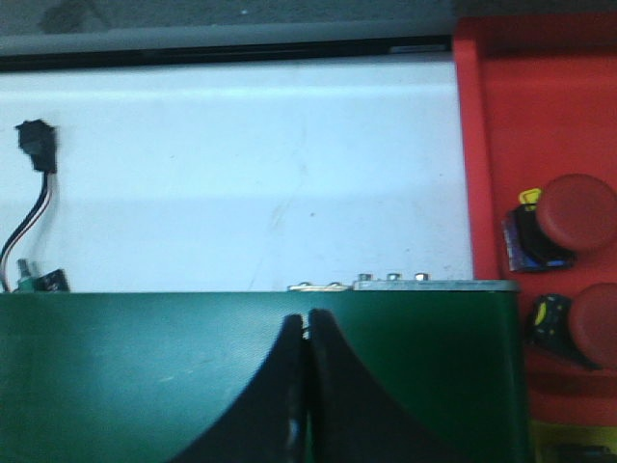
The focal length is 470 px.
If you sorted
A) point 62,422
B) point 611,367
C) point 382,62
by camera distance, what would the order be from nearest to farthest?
point 611,367, point 62,422, point 382,62

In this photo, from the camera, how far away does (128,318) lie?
0.238m

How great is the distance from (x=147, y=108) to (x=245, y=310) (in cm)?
19.1

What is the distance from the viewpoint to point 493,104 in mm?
320

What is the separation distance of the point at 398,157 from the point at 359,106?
4.7 cm

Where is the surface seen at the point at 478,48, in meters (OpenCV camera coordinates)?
(0.112, -0.111, 0.309)

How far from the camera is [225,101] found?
345 millimetres

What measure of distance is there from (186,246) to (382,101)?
167 millimetres

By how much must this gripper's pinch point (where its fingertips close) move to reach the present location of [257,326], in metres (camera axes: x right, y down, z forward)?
(-0.026, 0.020, 0.115)

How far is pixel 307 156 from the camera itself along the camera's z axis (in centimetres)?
32.7

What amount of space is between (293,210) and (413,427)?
0.830 feet

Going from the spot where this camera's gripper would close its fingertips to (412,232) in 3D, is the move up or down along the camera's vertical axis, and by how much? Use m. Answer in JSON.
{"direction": "up", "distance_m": 0.024}

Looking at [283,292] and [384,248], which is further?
[384,248]

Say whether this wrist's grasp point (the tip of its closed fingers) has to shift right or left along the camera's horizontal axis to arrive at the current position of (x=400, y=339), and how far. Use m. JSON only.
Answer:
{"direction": "right", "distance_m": 0.041}

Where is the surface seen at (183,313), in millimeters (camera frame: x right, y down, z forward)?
(-61, 46, 236)

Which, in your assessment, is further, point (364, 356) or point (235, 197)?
point (235, 197)

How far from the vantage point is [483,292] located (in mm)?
224

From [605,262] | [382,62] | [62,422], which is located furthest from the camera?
[382,62]

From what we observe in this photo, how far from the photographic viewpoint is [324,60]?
0.346m

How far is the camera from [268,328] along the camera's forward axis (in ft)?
0.756

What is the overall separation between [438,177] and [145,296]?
0.195 m

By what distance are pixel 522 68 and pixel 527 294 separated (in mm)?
153

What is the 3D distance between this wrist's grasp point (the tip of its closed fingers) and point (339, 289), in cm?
11.8

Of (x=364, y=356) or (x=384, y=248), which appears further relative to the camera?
(x=384, y=248)

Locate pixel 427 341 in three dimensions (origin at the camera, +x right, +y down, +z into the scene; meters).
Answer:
(0.057, 0.056, 0.221)

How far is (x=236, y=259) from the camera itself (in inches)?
12.28

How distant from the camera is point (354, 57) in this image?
0.344 meters
